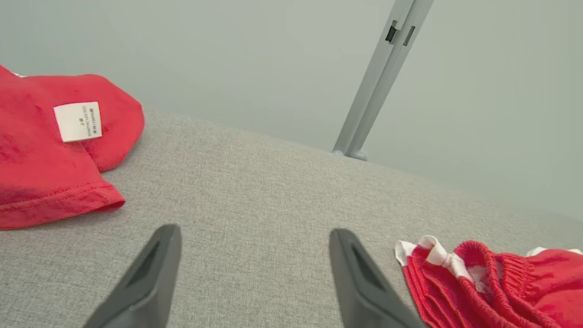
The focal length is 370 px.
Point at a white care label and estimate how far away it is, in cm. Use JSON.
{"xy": [79, 115], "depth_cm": 25.7}
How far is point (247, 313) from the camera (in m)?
0.219
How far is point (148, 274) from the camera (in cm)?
8.4
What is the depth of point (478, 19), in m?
0.637
